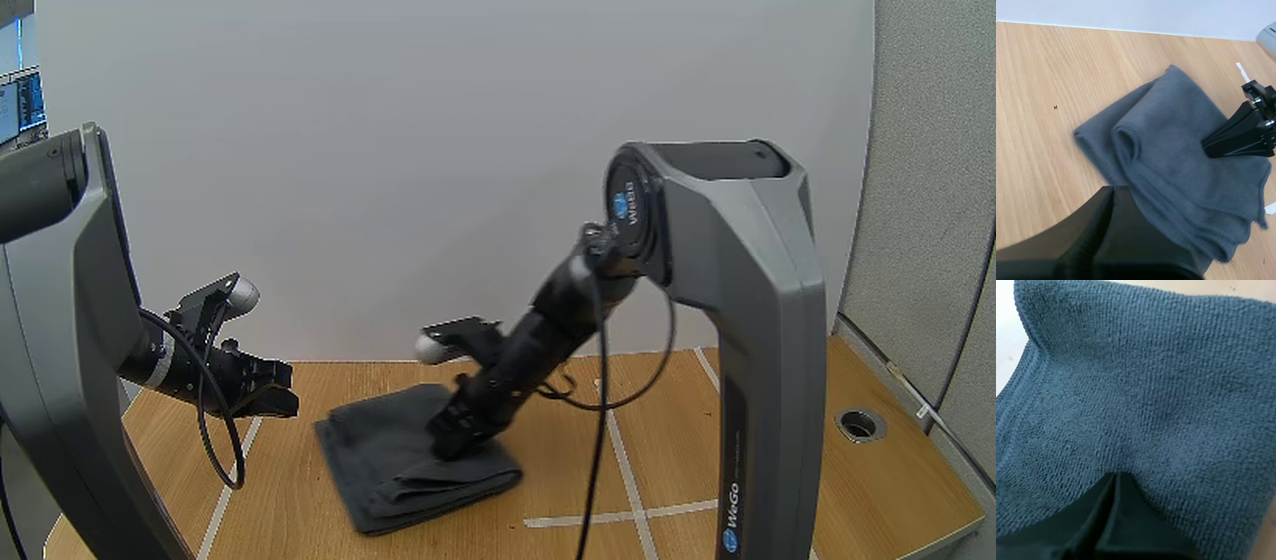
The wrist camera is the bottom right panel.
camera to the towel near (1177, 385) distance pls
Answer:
10.6 cm
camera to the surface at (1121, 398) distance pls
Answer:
11.9 cm
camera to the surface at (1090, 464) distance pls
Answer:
11.7 cm
